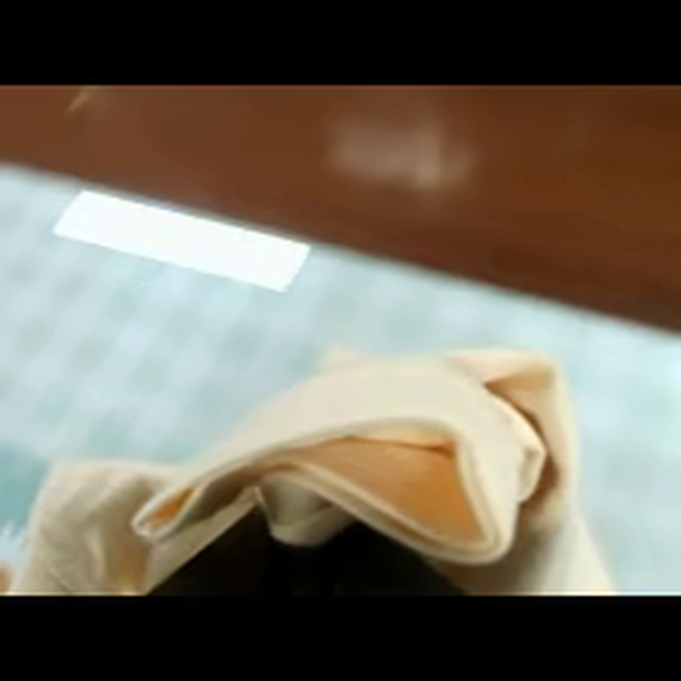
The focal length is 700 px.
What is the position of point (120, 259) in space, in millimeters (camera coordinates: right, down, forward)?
(-205, -139, 815)

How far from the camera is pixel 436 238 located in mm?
756

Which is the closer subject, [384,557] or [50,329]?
[384,557]

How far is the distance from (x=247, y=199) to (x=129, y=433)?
30.0 centimetres

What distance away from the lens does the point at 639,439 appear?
0.621 m

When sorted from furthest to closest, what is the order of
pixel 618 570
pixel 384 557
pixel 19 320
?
1. pixel 19 320
2. pixel 618 570
3. pixel 384 557

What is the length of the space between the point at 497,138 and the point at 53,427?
0.569 m

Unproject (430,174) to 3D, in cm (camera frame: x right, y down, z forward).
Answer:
(14.7, -22.3, 76.4)

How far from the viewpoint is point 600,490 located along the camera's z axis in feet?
1.986

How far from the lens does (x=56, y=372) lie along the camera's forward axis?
769mm

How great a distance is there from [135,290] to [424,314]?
1.064 feet

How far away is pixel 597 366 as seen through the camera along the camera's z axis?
66.5 cm

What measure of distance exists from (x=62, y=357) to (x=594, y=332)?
0.556 meters

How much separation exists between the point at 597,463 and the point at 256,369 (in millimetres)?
337

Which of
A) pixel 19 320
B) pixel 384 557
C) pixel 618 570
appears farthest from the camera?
pixel 19 320

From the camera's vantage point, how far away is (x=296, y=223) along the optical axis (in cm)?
78.4

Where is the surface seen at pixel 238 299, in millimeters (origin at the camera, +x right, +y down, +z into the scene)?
(-63, -88, 772)

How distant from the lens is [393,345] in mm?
714

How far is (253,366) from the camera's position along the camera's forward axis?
0.729m

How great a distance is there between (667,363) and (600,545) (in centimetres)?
19.6

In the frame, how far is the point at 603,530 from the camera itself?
0.590 meters

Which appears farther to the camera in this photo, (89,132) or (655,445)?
(89,132)

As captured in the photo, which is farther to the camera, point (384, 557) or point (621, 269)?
point (621, 269)
